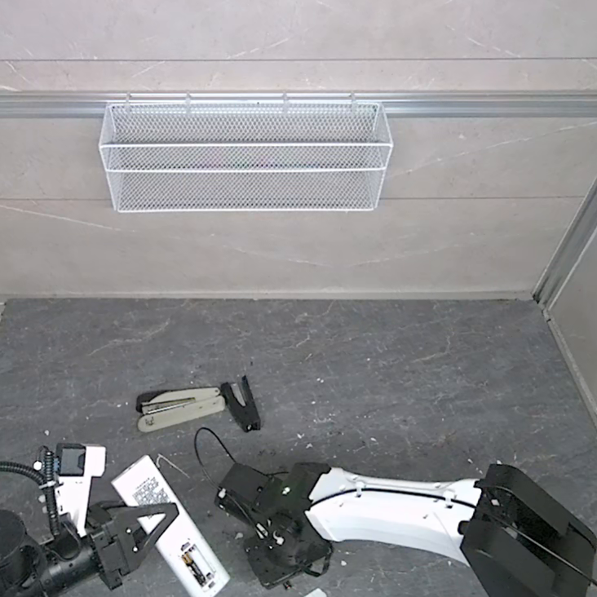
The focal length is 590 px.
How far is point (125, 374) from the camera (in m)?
1.108
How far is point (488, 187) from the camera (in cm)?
107.3
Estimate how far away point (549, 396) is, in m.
1.084
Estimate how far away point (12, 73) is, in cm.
91.1
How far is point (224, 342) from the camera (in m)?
1.157
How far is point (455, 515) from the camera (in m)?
0.509
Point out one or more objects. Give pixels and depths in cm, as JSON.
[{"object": "white wire mesh basket", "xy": [151, 165], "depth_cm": 89.8}, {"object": "grey black stapler", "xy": [160, 408], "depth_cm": 103.6}]
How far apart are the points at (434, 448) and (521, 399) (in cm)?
20.5
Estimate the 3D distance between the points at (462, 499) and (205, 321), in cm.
74.6
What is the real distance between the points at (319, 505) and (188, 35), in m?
0.687
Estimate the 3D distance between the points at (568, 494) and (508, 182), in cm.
54.6
